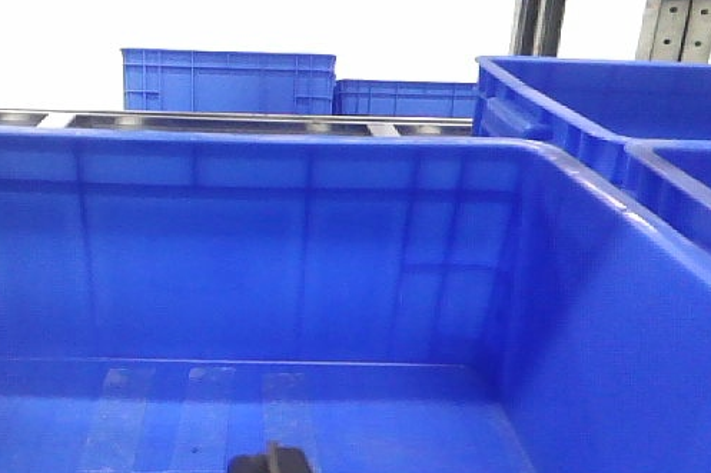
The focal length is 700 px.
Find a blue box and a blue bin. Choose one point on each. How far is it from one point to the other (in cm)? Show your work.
Blue box: at (388, 99), depth ~ 115.9 cm
Blue bin: at (165, 79), depth ~ 104.2 cm
Offset across the image ~ 35.1 cm
Depth offset = 115.9 - 104.2 = 11.7 cm
Straight-line distance = sqrt(offset across the image**2 + depth offset**2) = sqrt(35.1**2 + 11.7**2) = 37.0 cm
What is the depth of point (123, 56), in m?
1.03
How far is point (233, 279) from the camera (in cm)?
43.4
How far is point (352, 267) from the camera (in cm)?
43.1
